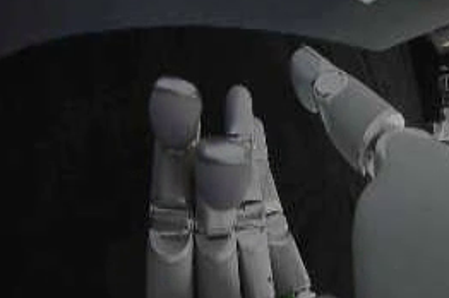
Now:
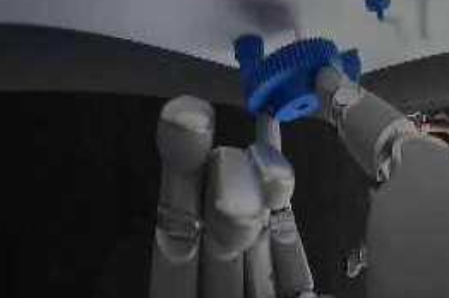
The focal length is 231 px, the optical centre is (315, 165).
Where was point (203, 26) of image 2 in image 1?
out of view
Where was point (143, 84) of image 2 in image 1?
[225, 9]
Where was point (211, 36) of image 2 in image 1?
out of view
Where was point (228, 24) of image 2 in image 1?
out of view
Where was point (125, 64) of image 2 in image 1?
out of view
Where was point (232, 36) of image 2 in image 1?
out of view
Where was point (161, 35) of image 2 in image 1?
out of view
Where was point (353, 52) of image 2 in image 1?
out of view
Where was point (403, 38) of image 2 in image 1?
out of view
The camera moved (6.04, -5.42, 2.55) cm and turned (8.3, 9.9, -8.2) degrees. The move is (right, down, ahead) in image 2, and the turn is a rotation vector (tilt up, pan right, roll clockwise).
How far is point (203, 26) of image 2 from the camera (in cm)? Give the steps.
In image 1: out of view, so can't triangulate
Depth ~ 12.8 cm
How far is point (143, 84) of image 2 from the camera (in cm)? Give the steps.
In image 1: (225, 9)
Lens distortion: too large to triangulate
Depth ~ 19.5 cm
